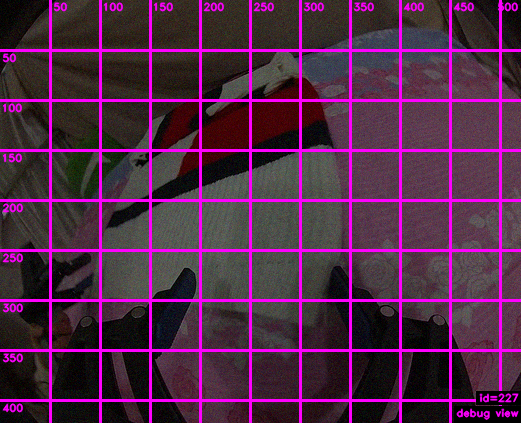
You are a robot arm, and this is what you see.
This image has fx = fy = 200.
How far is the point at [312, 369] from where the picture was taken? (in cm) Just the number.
9.3
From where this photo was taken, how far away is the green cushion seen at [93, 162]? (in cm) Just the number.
64.1
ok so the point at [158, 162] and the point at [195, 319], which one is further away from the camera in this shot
point at [158, 162]
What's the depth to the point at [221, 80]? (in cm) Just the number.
51.0
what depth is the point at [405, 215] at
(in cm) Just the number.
11.5
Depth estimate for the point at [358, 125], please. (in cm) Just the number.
18.4
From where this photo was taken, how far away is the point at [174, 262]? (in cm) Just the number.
18.3
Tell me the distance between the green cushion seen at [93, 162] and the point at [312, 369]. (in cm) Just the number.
100.7
